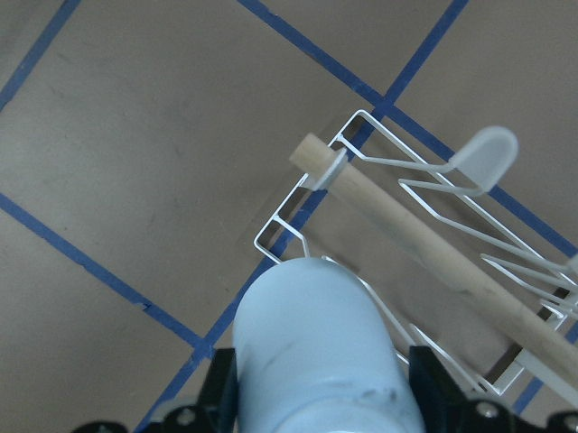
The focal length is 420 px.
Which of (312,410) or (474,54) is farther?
(474,54)

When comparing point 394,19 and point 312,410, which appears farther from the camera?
point 394,19

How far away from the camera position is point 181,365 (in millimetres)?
337

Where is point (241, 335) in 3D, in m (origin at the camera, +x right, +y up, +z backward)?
(-0.019, -0.045, -0.160)

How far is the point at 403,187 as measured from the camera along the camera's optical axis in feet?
1.077

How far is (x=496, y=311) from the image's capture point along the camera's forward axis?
16.0 cm

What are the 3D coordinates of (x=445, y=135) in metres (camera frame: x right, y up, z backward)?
(0.121, 0.063, -0.328)

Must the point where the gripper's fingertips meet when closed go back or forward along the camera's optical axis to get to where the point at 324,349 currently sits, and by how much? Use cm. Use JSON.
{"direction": "back", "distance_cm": 3.0}

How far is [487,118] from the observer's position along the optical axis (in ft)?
1.074

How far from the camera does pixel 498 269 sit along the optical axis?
333 mm

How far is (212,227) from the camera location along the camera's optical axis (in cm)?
33.1

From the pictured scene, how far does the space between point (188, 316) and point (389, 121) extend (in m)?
0.221

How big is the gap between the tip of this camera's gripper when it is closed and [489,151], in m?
0.111

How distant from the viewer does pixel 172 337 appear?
336 millimetres

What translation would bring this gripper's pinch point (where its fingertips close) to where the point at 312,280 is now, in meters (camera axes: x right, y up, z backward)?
(-0.003, 0.032, -0.009)

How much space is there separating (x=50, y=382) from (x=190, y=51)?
28.6 cm

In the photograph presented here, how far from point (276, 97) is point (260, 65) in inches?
1.09

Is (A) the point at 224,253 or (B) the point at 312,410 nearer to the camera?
(B) the point at 312,410

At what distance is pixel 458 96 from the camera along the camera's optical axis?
1.070 ft

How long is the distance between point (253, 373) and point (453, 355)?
0.256 meters

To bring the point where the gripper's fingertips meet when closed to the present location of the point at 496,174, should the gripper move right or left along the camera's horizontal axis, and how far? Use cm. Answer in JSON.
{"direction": "right", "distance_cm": 7.4}

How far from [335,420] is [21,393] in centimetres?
33.1

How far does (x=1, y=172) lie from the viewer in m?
0.326

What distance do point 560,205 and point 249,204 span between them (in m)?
0.246

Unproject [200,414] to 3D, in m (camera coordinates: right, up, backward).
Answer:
(-0.024, -0.052, -0.109)
